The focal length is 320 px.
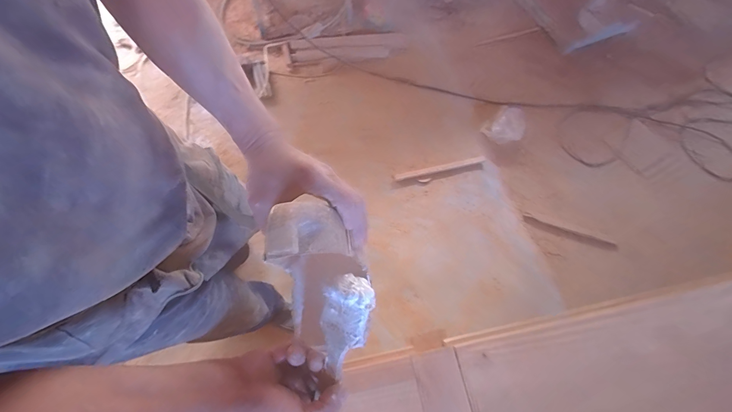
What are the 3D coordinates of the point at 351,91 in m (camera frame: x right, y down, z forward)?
(-0.077, -0.626, 1.730)

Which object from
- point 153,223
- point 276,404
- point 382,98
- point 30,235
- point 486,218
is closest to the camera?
point 30,235

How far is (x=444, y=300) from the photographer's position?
1.249m

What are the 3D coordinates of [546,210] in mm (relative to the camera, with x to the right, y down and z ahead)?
(896, 22, 1571)

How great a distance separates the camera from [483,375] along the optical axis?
0.535 m

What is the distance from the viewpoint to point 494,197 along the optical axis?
1.528 meters

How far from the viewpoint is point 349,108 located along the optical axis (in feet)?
5.538

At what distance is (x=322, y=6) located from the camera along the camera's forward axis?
75.74 inches

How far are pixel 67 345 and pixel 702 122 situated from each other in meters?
2.884

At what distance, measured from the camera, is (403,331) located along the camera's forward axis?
1.172m

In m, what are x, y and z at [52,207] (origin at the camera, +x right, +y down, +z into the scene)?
(-0.211, 0.001, 0.213)

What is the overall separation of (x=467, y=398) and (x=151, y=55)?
640 millimetres

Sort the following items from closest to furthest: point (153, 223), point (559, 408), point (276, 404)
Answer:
point (276, 404) → point (153, 223) → point (559, 408)

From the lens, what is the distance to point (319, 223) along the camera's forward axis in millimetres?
299

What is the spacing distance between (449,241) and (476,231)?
0.450 ft

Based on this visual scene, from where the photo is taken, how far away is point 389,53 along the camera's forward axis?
177.8 cm

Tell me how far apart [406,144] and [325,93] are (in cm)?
53.1

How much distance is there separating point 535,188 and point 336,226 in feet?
5.209

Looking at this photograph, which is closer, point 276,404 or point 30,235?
point 30,235

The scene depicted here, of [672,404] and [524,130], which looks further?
[524,130]

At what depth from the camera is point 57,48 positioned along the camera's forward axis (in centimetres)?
21.6

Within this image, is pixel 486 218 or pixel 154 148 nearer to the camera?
pixel 154 148

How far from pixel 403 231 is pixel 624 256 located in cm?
107.6
